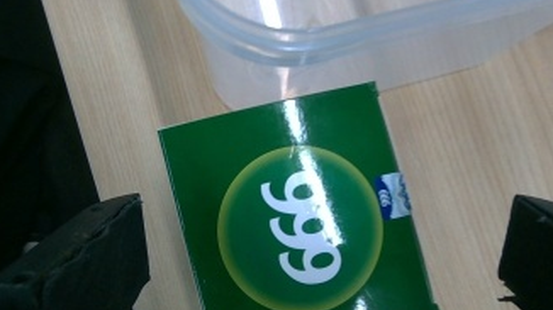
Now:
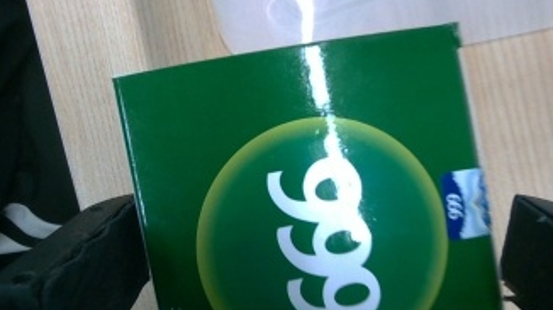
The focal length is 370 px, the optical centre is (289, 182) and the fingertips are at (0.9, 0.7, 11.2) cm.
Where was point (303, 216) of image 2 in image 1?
[286, 210]
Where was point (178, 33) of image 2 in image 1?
[182, 90]
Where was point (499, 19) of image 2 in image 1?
[426, 66]
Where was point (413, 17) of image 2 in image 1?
[361, 71]
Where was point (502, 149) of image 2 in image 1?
[439, 162]
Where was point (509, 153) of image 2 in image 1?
[444, 164]
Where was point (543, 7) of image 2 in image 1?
[457, 55]
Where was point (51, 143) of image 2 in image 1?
[71, 184]
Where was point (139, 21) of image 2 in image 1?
[151, 83]
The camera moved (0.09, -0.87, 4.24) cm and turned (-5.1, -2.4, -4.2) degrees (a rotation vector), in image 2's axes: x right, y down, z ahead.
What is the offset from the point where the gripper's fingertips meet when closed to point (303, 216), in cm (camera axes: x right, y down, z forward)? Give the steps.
In image 1: (286, 210)
Lens distortion: small
Corrected for the turn = (286, 210) rotated by (5.1, 2.4, 4.2) degrees = (301, 177)
Shift in y = 177 - 216 = -39 px
Pixels from centre = 177 - 182 = -5 px
Depth = (focal length * move down - pixels from centre * move ahead) / shift = (370 * (-0.87) - (-5) * 4.24) / (-39) = (-321.9 - (-21.2)) / (-39) = -300.7 / (-39) = 7.7 cm
Right of the camera = (x - centre x) * depth / focal length = (303 - 289) * 7.7 / 370 = 0.3 cm
Down from the camera = (y - centre y) * depth / focal length = (216 - 182) * 7.7 / 370 = 0.7 cm
Offset = (right, down, depth) - fingertips = (0.3, 0.7, 7.7) - (0.9, 0.7, 11.2) = (-0.6, 0.0, -3.5) cm
Between the fingers? maybe
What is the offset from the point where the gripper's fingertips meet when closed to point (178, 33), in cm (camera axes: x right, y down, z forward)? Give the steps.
In image 1: (182, 90)
Lens distortion: small
Corrected for the turn = (182, 90) rotated by (5.1, 2.4, 4.2) degrees = (204, 48)
Shift in x = 204 - 178 = 26 px
Pixels from centre = 204 - 289 = -85 px
Depth = (focal length * move right - pixels from centre * move ahead) / shift = (370 * 0.09 - (-85) * 4.24) / 26 = (33.3 - (-360.4)) / 26 = 393.7 / 26 = 15.1 cm
Right of the camera = (x - centre x) * depth / focal length = (178 - 289) * 15.1 / 370 = -4.5 cm
Down from the camera = (y - centre y) * depth / focal length = (33 - 182) * 15.1 / 370 = -6.1 cm
Offset = (right, down, depth) - fingertips = (-4.5, -6.1, 15.1) - (0.9, 0.7, 11.2) = (-5.4, -6.8, 3.9) cm
Between the fingers? no
